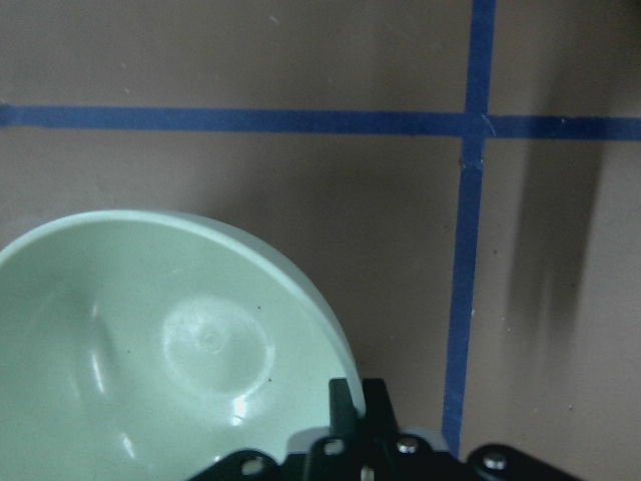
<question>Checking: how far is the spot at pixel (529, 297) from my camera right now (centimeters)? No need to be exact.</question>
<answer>22 cm</answer>
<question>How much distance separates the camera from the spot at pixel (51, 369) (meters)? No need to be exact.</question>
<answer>0.17 m</answer>
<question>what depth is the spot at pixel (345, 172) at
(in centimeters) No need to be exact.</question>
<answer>21 cm</answer>
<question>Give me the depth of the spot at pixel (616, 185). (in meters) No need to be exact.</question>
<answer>0.21 m</answer>
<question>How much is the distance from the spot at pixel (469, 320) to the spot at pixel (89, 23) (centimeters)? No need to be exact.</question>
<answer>22 cm</answer>
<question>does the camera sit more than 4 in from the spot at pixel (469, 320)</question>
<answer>yep</answer>
